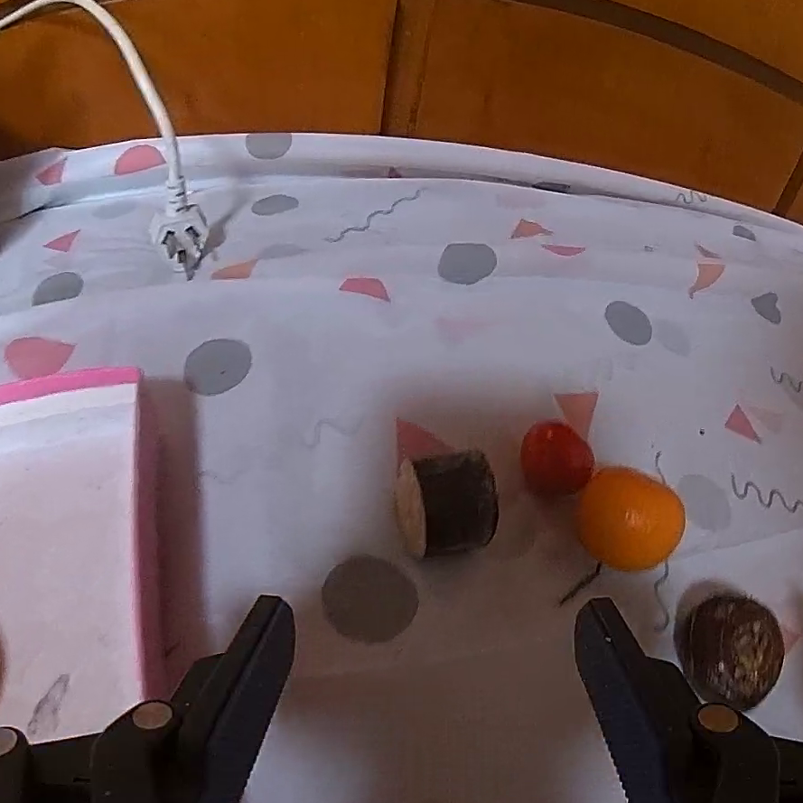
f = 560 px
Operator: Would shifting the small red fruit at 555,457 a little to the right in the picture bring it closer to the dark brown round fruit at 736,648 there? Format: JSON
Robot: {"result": "yes"}
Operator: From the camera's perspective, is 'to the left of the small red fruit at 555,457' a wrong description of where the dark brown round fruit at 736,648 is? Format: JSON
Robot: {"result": "yes"}
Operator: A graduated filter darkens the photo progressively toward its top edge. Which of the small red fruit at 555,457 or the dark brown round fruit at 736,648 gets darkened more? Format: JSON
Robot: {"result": "the small red fruit"}
